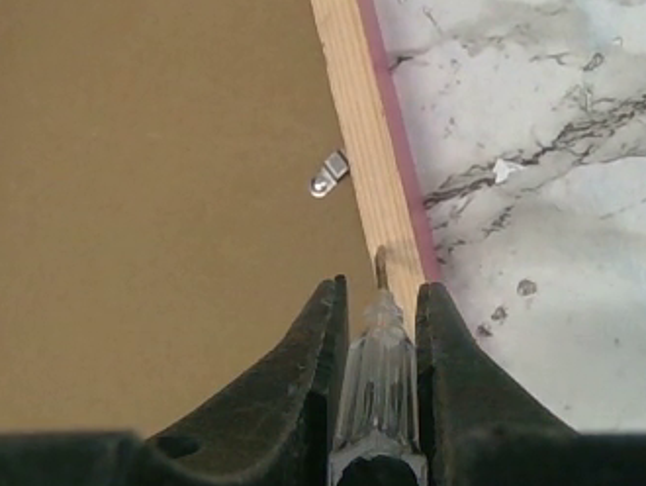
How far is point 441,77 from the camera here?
24.9cm

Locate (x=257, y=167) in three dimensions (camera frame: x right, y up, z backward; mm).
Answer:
(-22, 26, -263)

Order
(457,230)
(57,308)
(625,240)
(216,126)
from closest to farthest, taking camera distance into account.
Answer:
(625,240), (457,230), (216,126), (57,308)

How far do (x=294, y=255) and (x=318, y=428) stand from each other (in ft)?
0.548

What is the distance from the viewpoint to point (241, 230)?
26.5 centimetres

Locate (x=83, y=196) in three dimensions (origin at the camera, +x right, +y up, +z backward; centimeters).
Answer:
(-8.6, 1.7, -29.0)

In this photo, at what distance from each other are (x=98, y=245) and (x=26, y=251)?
0.104ft

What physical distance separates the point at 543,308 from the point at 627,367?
0.098 feet

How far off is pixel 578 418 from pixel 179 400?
0.132 metres

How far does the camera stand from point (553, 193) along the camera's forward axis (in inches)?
9.09

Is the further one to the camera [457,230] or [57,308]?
[57,308]

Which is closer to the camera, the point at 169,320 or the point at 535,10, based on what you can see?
the point at 535,10

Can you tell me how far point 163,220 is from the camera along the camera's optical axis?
27.7 cm

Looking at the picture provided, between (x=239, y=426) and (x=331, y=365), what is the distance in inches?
0.92

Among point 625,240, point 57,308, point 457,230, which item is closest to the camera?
point 625,240

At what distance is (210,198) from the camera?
0.270 metres

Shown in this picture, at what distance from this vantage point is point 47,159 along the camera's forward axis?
0.298 metres

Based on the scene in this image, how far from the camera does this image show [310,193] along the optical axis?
0.835ft

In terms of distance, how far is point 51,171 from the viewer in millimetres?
297

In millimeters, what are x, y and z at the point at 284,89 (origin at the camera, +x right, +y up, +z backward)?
(-13, 52, -261)

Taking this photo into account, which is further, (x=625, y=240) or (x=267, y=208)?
(x=267, y=208)

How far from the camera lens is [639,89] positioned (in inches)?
8.75

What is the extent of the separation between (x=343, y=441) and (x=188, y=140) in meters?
0.192
